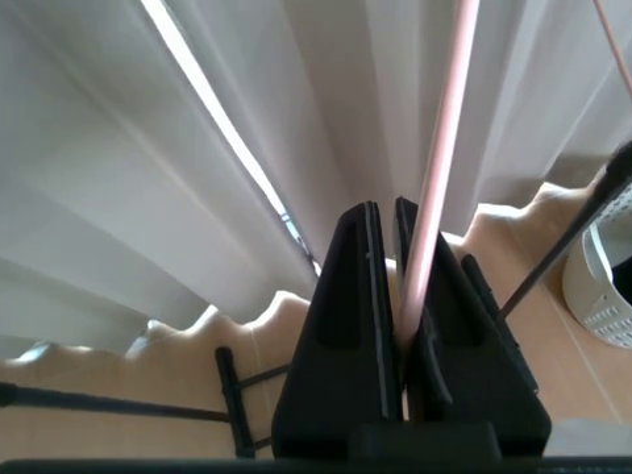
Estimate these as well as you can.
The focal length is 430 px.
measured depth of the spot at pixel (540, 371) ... 41.9 inches.
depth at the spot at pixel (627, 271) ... 42.0 inches.
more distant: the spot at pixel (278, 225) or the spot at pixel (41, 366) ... The spot at pixel (41, 366).
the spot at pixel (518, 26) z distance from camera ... 22.3 inches.
